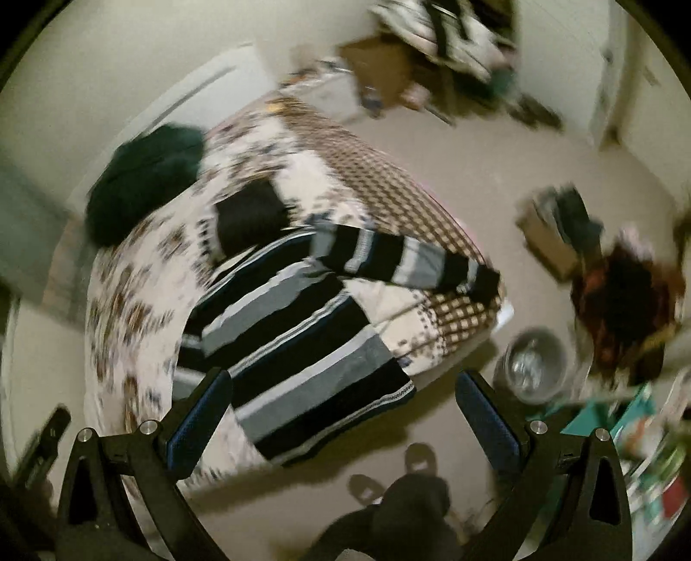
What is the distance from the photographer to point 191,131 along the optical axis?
1.113 meters

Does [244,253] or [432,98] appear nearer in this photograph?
[244,253]

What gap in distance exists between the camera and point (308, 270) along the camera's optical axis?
659 millimetres

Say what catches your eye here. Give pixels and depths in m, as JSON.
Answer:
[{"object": "metal bin", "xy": [533, 366], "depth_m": 0.746}, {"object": "sweater", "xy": [294, 345], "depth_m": 0.590}]

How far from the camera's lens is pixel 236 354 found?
61.9 centimetres

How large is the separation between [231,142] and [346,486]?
1.629m

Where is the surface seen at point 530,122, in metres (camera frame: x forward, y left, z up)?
(1.234, -1.299, 1.185)

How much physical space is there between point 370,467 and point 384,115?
2.016 m

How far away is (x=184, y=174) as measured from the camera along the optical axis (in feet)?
3.321

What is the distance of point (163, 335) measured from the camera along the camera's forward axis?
2.406 feet

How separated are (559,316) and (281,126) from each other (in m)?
1.457

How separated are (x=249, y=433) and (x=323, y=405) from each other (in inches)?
7.78

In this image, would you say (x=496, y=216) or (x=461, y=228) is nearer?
(x=461, y=228)

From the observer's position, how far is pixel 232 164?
3.302 ft

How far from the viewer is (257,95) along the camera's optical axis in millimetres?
1293

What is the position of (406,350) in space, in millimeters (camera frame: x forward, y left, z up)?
(545, -130, -123)

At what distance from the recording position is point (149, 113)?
3.290 feet

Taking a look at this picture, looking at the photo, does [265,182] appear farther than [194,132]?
No
